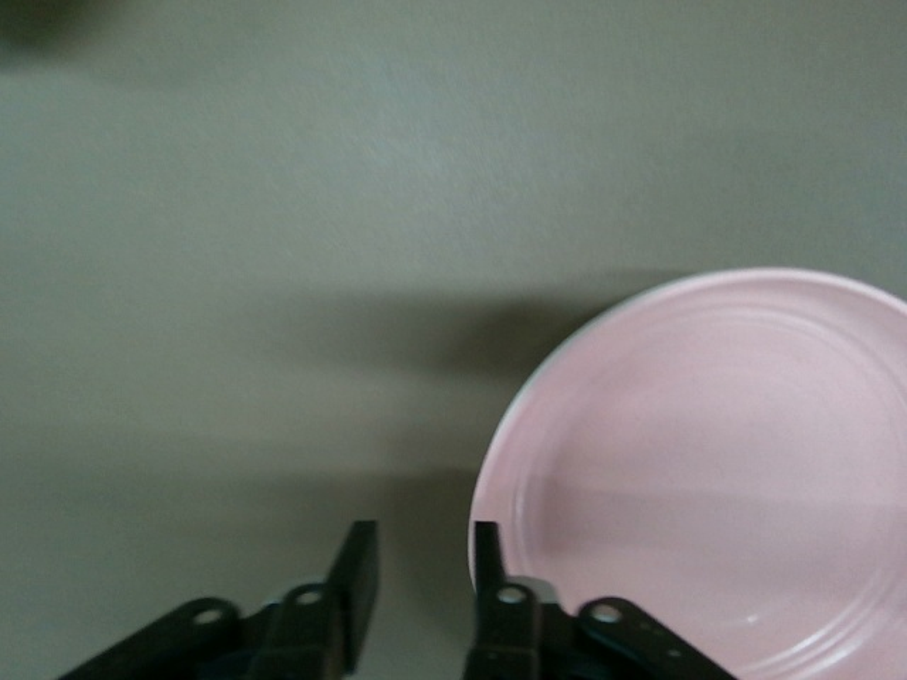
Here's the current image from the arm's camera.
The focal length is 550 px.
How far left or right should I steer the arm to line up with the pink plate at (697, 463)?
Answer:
right 10.5 cm
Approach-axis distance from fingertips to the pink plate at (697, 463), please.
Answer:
5.3 cm
